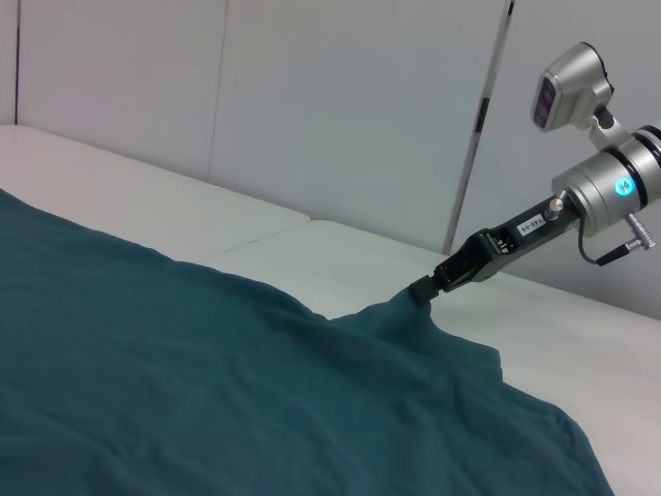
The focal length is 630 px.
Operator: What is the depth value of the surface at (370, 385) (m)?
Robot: 0.448
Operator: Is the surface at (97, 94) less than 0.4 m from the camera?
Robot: No.
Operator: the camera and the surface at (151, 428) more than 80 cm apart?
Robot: No.
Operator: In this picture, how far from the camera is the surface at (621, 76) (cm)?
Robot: 68.6
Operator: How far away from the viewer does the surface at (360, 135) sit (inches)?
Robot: 32.5
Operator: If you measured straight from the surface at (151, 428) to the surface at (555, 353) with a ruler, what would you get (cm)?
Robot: 37.3
